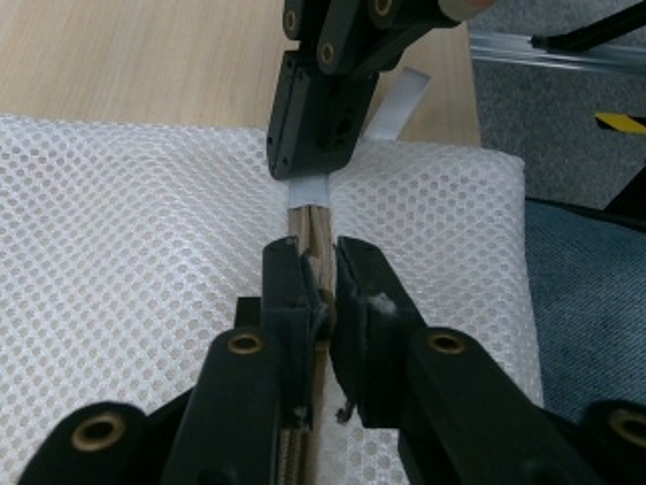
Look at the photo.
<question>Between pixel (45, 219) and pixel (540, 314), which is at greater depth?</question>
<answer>pixel (540, 314)</answer>
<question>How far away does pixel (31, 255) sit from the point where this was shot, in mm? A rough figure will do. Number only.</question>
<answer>129</answer>
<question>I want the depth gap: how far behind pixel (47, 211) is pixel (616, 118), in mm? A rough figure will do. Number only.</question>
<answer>922</answer>
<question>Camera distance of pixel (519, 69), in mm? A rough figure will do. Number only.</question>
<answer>1082</answer>
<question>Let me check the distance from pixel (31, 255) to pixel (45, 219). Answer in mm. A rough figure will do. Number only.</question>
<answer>13</answer>
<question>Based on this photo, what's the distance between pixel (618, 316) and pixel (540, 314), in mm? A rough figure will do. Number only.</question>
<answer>27</answer>
